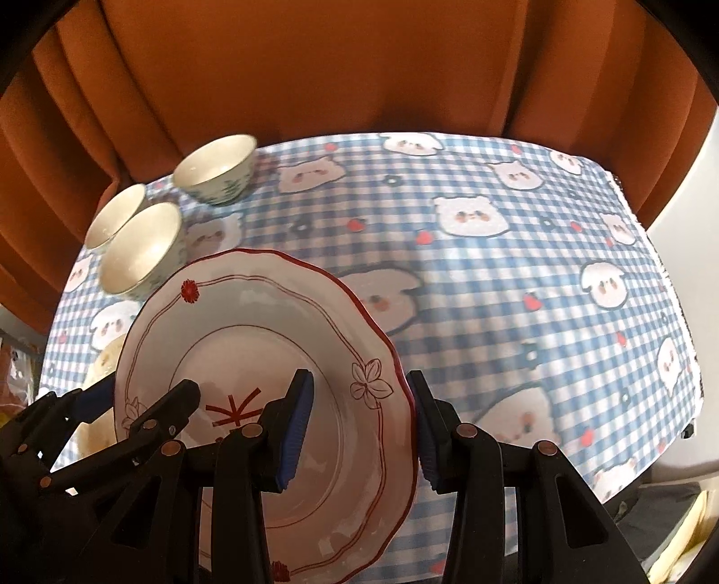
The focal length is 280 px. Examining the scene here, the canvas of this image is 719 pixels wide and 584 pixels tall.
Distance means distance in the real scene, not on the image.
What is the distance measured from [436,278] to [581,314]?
189mm

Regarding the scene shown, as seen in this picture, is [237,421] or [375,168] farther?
[375,168]

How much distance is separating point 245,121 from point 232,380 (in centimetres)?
43.2

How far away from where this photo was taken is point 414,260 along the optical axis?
0.285 meters

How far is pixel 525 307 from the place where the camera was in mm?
256

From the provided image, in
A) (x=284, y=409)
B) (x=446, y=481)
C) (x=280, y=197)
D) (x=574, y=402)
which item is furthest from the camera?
(x=280, y=197)

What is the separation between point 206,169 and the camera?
12.87 inches

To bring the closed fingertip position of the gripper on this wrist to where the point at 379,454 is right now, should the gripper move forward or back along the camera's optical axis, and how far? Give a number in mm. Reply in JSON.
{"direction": "back", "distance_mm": 38}

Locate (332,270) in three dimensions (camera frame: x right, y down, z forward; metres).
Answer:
(-0.026, -0.039, 0.283)

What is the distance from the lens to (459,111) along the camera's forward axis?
0.363 m

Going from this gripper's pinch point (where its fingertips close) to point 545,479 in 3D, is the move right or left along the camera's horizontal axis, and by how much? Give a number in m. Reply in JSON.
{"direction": "right", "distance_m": 0.048}

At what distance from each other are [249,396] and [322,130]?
0.442 metres

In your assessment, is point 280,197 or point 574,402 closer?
point 574,402

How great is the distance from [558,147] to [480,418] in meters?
0.584

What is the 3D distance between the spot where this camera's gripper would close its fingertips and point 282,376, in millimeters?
38

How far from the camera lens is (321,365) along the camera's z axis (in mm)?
124

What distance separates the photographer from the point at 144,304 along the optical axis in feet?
0.427

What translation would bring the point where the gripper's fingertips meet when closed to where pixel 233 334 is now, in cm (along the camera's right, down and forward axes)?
(-6.9, -2.2, 1.1)

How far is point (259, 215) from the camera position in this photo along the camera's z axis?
1.074 ft

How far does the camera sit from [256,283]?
0.130 m

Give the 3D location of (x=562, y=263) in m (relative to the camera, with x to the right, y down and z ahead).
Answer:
(0.262, -0.058, 0.281)

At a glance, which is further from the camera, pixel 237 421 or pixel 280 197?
pixel 280 197

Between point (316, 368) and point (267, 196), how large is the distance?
0.304 m

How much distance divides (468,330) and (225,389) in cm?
21.1

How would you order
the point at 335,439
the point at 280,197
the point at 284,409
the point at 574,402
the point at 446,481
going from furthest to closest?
the point at 280,197, the point at 574,402, the point at 335,439, the point at 284,409, the point at 446,481

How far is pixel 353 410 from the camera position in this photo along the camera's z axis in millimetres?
110

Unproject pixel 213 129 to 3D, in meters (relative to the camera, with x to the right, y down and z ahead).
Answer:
(-0.246, -0.306, 0.354)
